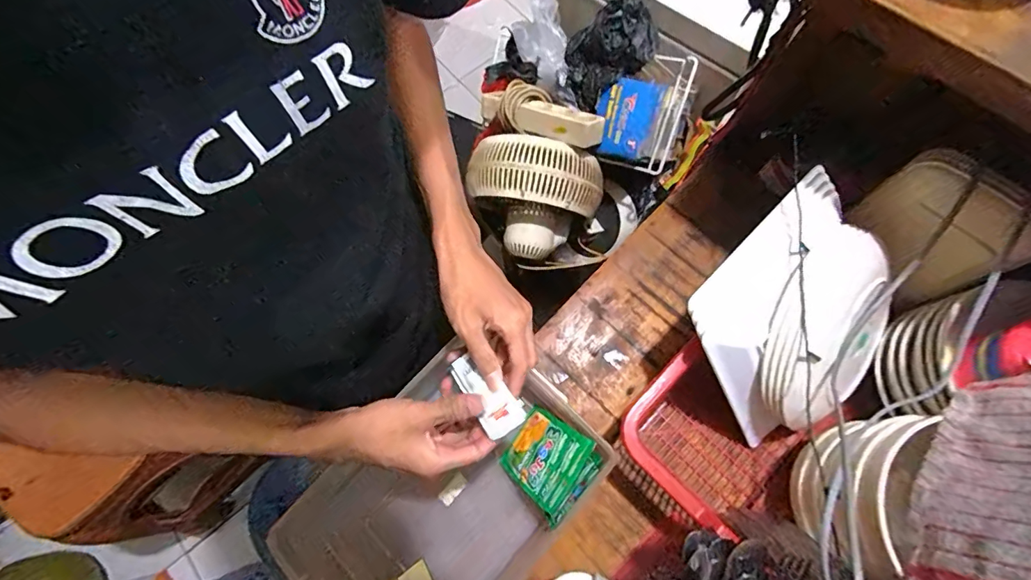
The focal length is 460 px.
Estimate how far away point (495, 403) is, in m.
0.39
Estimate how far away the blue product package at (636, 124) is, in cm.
72.8
